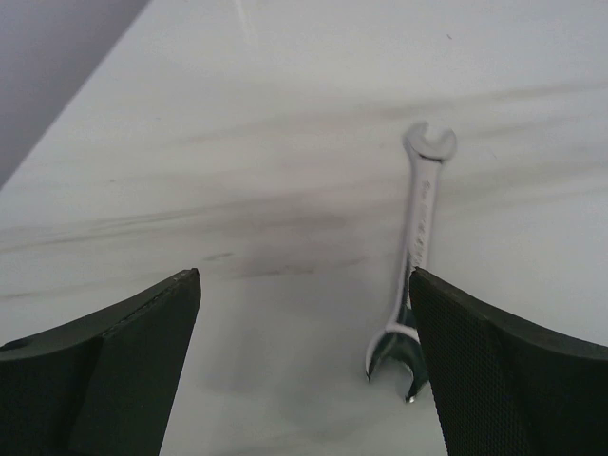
The forward distance from the fingertips along the gripper's axis to the wrench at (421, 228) is 5 cm.
The lateral correction needed for the wrench is to the right.
